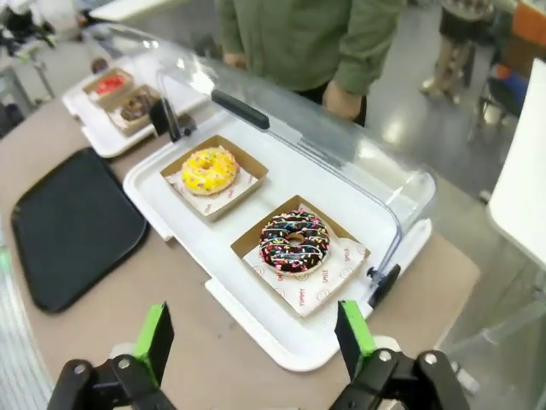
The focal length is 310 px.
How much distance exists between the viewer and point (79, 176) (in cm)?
55.9

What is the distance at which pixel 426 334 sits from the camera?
341 mm

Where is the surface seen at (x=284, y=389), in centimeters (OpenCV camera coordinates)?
(2.0, 21.1, 33.7)

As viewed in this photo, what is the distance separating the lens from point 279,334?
0.363 m

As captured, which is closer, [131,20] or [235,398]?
[235,398]

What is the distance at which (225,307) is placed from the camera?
0.369m

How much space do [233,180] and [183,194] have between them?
83mm

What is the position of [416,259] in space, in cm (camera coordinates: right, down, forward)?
(20.9, 6.2, 40.2)

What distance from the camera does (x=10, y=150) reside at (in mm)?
674

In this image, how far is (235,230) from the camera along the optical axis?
0.456 m

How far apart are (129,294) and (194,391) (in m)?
0.167

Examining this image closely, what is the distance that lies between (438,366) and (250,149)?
50.0cm

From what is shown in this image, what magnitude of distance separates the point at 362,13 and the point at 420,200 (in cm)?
45.4

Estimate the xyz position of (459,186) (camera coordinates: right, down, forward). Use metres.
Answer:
(0.999, -0.147, 1.416)

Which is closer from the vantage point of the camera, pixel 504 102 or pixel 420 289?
pixel 420 289

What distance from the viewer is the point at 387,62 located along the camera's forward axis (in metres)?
2.181

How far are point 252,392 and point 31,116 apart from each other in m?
1.001

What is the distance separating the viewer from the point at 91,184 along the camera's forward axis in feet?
1.771

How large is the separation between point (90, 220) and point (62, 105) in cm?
53.1

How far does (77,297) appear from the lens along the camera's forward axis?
404 millimetres

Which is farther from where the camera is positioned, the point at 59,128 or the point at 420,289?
the point at 59,128

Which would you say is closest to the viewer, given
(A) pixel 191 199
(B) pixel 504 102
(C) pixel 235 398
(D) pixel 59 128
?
(C) pixel 235 398

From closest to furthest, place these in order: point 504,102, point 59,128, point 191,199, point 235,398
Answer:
point 235,398
point 191,199
point 59,128
point 504,102
